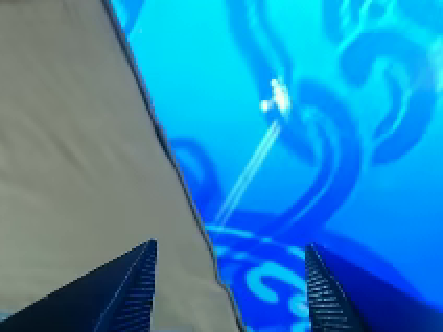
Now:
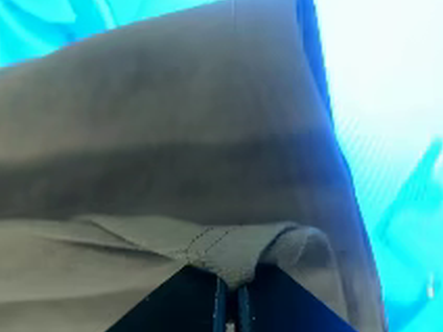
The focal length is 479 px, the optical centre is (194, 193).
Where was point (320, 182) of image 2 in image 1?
out of view
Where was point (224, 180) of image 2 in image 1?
out of view
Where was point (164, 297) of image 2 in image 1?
on the gripper
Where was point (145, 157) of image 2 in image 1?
out of view
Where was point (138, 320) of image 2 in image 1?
on the gripper
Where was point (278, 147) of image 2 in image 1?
out of view
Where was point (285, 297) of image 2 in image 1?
on the gripper
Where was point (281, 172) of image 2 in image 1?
out of view
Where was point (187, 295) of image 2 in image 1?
on the gripper
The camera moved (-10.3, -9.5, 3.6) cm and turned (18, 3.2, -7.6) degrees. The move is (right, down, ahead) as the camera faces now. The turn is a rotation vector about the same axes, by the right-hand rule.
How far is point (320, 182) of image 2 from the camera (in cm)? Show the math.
In image 1: out of view, so can't triangulate
Depth by eye ~ 18.0 cm
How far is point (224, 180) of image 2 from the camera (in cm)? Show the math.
In image 1: out of view, so can't triangulate
Depth by eye ~ 18.8 cm
